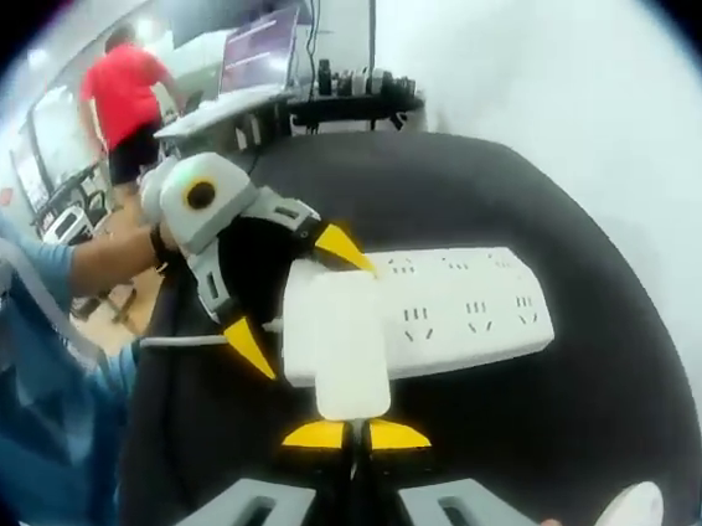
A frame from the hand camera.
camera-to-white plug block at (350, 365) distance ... 4 inches.
